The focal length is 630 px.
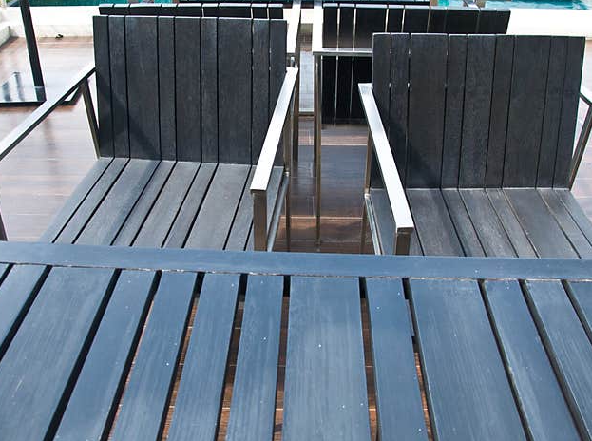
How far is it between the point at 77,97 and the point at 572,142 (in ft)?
9.01

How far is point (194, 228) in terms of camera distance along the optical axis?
1756 millimetres

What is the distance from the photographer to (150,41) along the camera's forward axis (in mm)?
2048

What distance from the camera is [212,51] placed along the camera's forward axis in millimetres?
2032

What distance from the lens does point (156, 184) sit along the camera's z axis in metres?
1.97

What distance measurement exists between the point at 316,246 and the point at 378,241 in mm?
626

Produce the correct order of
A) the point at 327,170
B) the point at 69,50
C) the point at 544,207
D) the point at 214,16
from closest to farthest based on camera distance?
the point at 544,207 < the point at 214,16 < the point at 327,170 < the point at 69,50

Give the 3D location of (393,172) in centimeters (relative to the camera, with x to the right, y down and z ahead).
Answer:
(24, -12, 155)

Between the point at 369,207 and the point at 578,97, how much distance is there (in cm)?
73

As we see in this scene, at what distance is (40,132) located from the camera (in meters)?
3.23

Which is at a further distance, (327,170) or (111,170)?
(327,170)

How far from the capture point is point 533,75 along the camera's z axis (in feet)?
6.32

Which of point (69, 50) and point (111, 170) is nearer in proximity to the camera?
point (111, 170)

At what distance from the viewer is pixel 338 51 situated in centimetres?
253

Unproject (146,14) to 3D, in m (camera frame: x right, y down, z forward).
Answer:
(-0.58, -0.79, 2.39)

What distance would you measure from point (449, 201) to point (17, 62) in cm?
331

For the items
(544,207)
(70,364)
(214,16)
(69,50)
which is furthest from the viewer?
(69,50)

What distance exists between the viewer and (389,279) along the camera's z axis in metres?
1.11

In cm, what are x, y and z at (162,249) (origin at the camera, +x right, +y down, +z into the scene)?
(-25, 5, 117)

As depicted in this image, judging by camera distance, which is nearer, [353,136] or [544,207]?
[544,207]

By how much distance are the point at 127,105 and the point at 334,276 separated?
50.1 inches

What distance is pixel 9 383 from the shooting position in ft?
3.03

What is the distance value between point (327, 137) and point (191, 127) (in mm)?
1248
